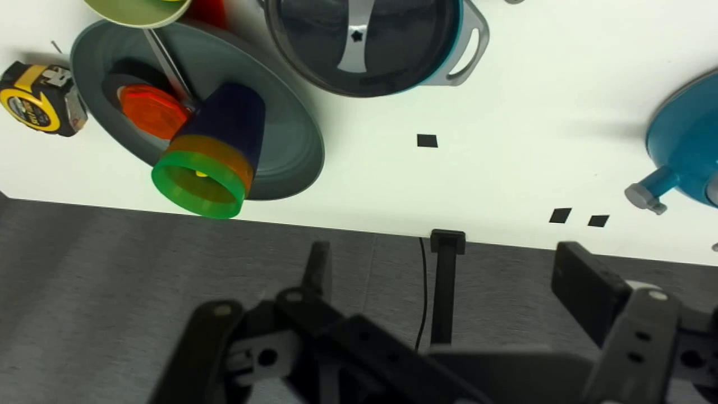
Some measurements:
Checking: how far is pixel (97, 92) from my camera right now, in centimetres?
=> 40.9 centimetres.
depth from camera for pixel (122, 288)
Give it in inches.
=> 40.2 inches.
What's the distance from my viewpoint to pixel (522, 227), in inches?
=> 20.2 inches.
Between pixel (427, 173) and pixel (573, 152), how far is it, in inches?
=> 5.8 inches.
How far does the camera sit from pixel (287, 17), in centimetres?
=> 24.5 centimetres.
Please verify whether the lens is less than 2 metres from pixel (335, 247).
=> Yes.
